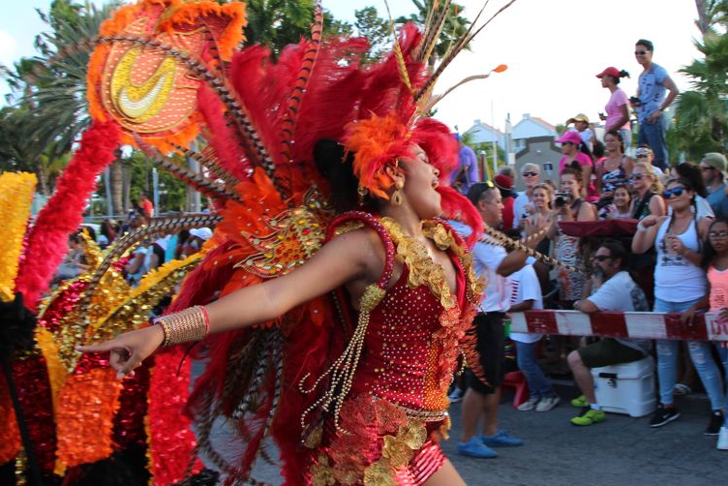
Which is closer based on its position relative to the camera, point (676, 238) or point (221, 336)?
point (221, 336)

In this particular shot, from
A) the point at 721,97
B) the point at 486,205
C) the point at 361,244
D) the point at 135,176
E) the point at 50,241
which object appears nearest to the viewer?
the point at 361,244

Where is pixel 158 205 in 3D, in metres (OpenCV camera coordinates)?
(-9.21, -1.70, 43.01)

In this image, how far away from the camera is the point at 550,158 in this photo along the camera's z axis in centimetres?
6958

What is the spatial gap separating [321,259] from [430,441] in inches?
26.8

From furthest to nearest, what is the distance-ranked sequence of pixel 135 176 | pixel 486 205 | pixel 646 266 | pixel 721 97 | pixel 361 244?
pixel 135 176, pixel 721 97, pixel 646 266, pixel 486 205, pixel 361 244

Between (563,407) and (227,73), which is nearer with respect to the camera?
(227,73)

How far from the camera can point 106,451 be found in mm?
4584

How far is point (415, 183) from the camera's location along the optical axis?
2.83m

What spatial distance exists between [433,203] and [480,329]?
133 inches

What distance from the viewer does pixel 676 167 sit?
7.17 metres

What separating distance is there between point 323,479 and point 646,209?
17.2 feet

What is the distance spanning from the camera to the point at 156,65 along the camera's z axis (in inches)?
135

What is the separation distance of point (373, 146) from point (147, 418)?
2479 millimetres

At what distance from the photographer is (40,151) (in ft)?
138

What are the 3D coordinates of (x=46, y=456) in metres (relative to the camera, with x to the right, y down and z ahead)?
(-1.50, 1.01, 4.65)

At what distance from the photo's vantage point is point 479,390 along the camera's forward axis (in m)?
6.20

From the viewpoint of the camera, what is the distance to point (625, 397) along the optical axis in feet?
23.1

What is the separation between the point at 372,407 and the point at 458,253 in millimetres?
553

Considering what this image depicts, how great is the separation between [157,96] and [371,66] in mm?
889

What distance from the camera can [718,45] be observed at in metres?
16.0

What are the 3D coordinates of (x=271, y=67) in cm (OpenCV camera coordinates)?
(-31, -59, 315)

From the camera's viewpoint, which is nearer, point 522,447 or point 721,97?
point 522,447
